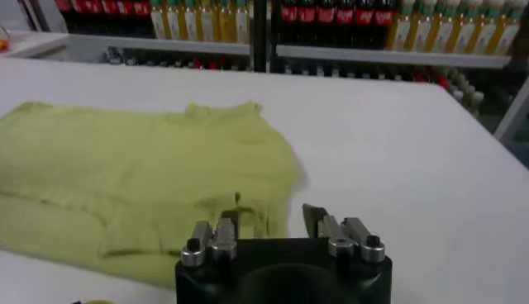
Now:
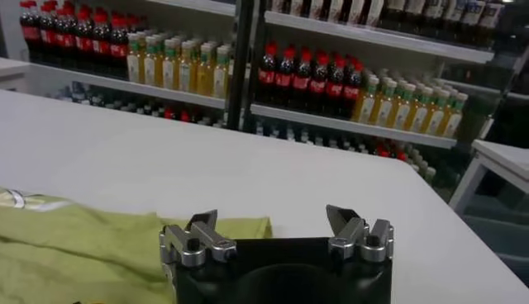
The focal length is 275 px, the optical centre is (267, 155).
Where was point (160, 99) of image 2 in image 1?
[189, 53]
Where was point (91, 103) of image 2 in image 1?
[126, 65]
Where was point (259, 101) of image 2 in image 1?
[284, 41]
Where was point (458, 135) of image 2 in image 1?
[513, 51]
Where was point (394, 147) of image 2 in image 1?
[435, 74]
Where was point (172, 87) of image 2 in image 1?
[197, 39]
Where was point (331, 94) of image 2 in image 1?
[360, 23]
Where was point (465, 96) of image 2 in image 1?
[525, 1]
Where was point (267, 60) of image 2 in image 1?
out of view
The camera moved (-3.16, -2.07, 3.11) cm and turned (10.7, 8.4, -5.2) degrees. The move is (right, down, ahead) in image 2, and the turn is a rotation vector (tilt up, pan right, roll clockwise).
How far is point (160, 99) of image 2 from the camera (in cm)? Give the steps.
In image 1: (189, 53)
Lens distortion: small
With the camera's turn undone = (189, 53) rotated by (-10.7, -8.4, 5.2) degrees = (156, 96)
Parallax in x = 156 - 160 = -4 px, too small to triangulate
Estimated depth ≈ 137.7 cm
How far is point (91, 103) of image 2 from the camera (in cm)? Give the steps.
In image 1: (126, 65)
Lens distortion: small
With the camera's turn undone = (126, 65) rotated by (-10.7, -8.4, 5.2) degrees = (86, 99)
Parallax in x = 86 - 91 = -5 px, too small to triangulate
Estimated depth ≈ 125.0 cm
